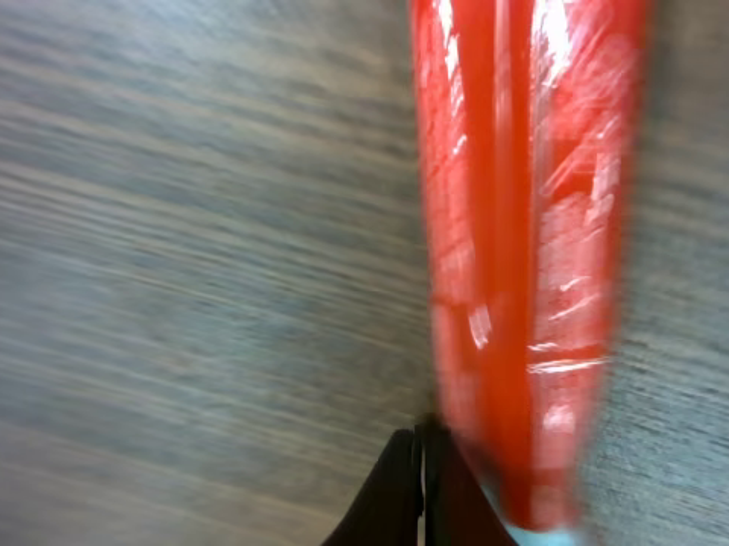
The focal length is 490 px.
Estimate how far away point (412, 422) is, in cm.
9.8
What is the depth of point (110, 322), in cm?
9.9
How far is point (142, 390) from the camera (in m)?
0.10
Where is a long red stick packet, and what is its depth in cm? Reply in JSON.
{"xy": [526, 62], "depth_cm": 6.8}
